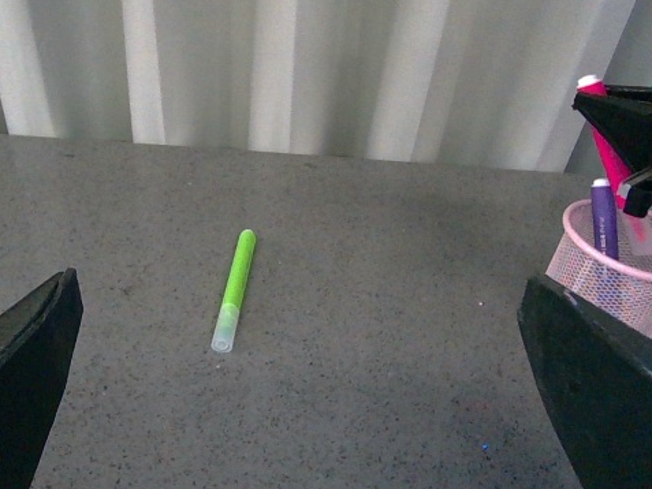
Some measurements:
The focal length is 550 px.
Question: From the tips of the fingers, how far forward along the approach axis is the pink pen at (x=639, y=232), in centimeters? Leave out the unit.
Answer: 26.8

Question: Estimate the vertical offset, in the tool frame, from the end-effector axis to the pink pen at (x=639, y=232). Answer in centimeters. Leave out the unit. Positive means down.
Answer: 17.8

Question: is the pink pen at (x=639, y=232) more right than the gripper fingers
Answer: Yes.

